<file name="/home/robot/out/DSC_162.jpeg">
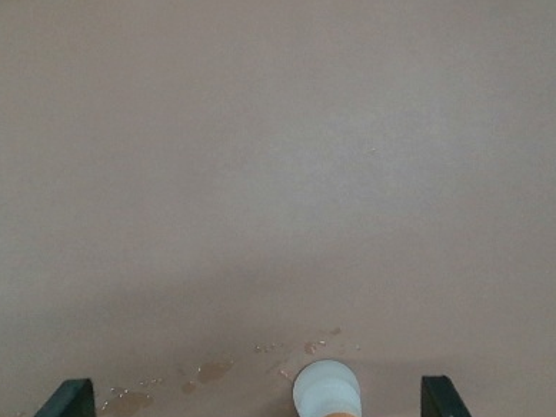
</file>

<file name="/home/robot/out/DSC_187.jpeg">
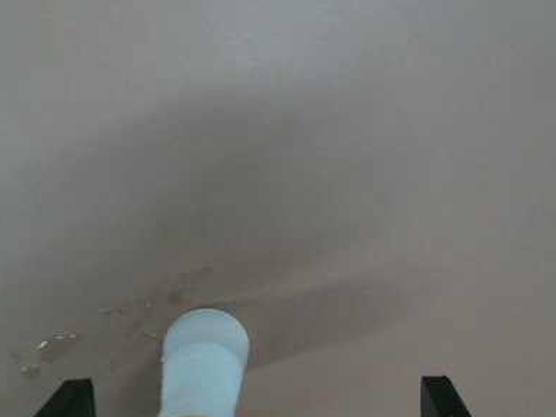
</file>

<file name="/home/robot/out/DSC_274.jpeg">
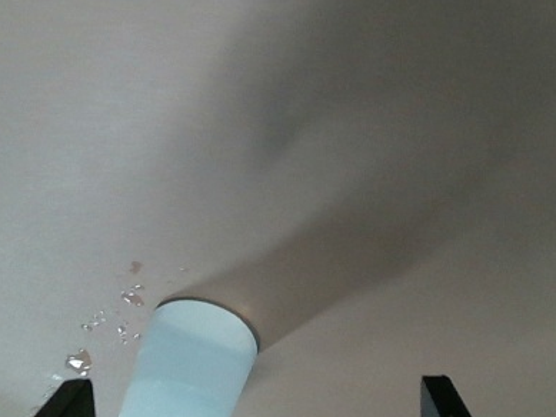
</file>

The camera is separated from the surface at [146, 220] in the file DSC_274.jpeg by 30.0 cm.
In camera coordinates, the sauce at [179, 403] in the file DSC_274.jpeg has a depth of 28.3 cm.
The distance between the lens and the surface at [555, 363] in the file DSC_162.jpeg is 60.1 cm.
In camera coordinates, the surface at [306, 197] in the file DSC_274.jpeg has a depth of 26.7 cm.
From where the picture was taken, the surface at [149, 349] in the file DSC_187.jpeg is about 47.3 cm away.
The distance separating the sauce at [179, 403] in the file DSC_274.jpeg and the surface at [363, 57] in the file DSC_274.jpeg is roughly 19.1 cm.
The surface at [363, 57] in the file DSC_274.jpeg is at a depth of 21.4 cm.
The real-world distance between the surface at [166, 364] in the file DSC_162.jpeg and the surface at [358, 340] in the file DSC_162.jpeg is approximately 20.7 cm.
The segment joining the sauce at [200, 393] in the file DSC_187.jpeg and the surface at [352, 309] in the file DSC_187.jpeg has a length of 17.3 cm.
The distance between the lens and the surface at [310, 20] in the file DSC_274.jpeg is 20.8 cm.
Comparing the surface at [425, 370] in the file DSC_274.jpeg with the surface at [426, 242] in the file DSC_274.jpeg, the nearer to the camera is the surface at [426, 242] in the file DSC_274.jpeg.
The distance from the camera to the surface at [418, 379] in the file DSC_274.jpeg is 34.6 cm.
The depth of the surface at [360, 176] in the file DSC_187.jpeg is 44.9 cm.
